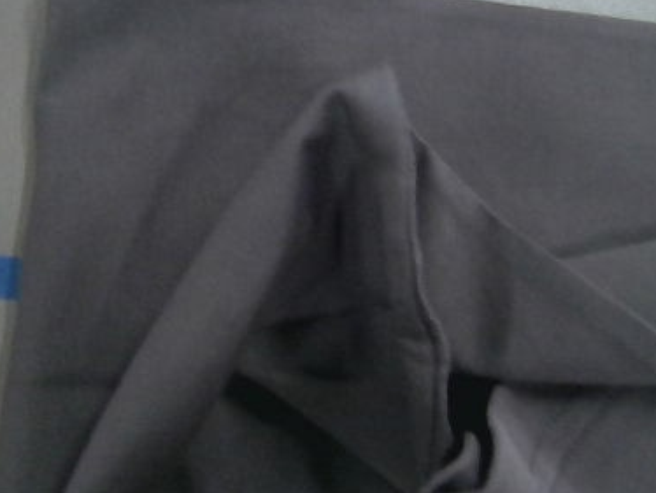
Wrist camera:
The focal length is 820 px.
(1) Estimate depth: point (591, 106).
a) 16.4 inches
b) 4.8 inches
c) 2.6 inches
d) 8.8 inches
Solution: d)
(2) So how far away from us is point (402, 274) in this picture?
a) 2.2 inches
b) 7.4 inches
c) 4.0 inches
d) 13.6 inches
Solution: b)
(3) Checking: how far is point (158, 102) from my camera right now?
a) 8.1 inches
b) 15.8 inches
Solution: a)
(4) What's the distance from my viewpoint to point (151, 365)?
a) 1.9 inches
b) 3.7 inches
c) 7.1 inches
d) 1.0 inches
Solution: c)
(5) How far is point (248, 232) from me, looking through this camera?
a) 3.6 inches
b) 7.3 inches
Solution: b)
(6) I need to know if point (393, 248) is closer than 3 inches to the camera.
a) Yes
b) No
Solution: b)
